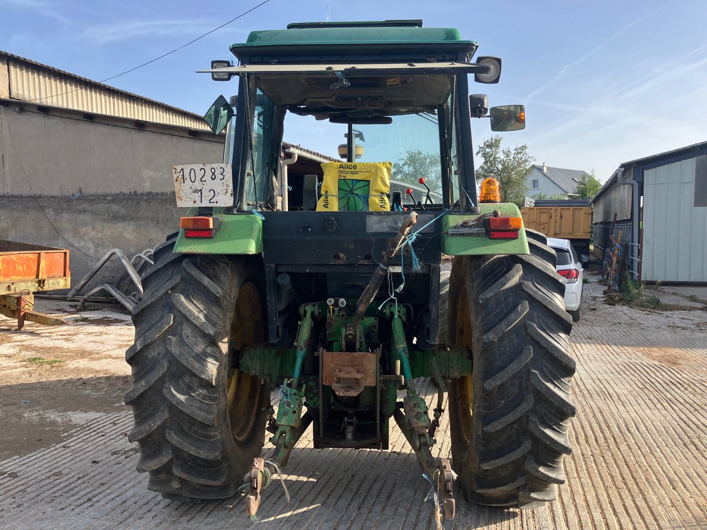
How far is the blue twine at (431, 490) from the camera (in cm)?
272.4
